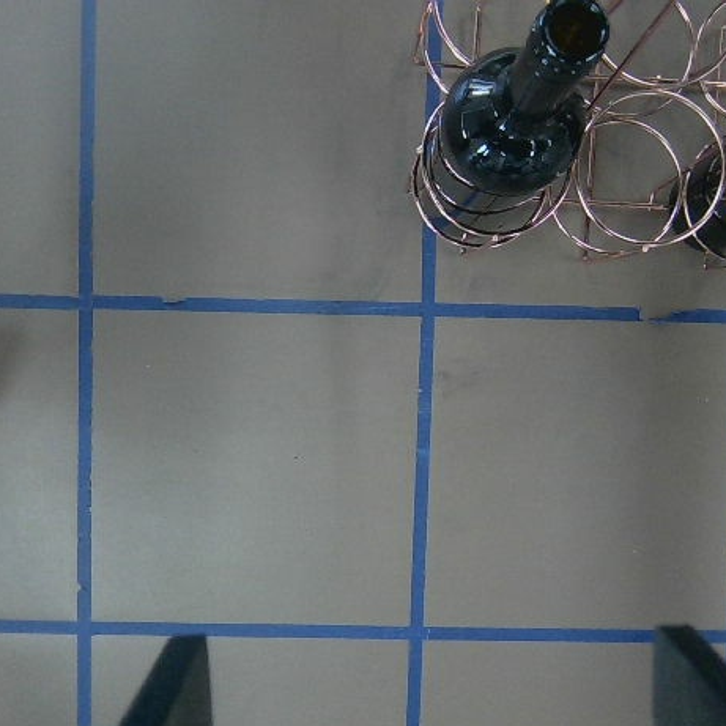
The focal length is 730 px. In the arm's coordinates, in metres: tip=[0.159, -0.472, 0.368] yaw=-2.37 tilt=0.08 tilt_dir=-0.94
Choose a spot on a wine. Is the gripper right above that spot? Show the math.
Wine: at (506, 137)
Going straight down, the gripper lands at: (385, 450)
Offset right in the image ≈ 0.055 m
Offset up in the image ≈ 0.168 m
Image right, in the arm's axes = (cos(yaw), sin(yaw)) = (cos(-2.37), sin(-2.37)) = (-0.717, -0.697)
Image up, in the arm's axes = (-sin(yaw), cos(yaw)) = (0.697, -0.717)
Move = offset right · image right + offset up · image up = 0.055 · (-0.717, -0.697) + 0.168 · (0.697, -0.717) = (0.078, -0.159) m
New position = tip + move = (0.159, -0.472) + (0.078, -0.159) = (0.237, -0.631) m
Distance to move = √(0.078² + (-0.159)²) = 0.177 m
Lined up (within 0.02 m)? 0.177 ≥ 0.02, so no
